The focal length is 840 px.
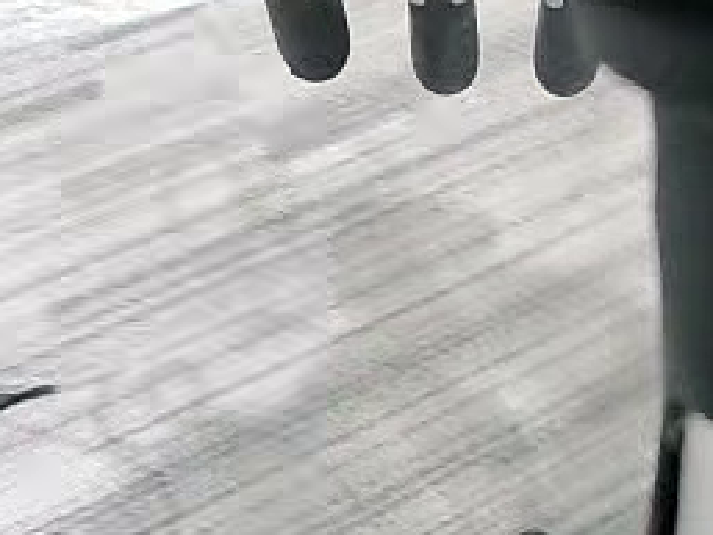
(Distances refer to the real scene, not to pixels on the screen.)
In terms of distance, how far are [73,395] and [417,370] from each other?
217 mm

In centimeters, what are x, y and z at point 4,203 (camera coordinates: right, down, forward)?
(-22.6, -4.5, 61.4)

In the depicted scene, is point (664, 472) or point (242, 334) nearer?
point (664, 472)

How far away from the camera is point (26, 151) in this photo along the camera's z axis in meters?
0.620

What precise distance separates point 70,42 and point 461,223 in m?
0.302

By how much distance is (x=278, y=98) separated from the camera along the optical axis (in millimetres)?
617

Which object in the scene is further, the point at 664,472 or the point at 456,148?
the point at 456,148

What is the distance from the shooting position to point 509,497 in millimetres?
552

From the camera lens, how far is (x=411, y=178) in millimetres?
601

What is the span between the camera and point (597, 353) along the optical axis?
569mm

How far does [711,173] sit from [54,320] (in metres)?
0.586

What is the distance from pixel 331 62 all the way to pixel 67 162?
0.463 metres

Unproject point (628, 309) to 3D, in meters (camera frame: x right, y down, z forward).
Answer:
(0.193, 0.030, 0.574)

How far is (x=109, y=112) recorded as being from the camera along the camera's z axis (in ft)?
2.042

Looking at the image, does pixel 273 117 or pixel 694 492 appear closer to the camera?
pixel 694 492

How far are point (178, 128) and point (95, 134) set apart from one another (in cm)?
5.4

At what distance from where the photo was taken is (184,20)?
0.632 metres

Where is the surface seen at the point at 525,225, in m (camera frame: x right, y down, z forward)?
(0.122, -0.030, 0.591)

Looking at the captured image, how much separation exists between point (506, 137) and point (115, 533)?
0.362 metres

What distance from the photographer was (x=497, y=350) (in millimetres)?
574

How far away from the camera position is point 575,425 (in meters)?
0.559
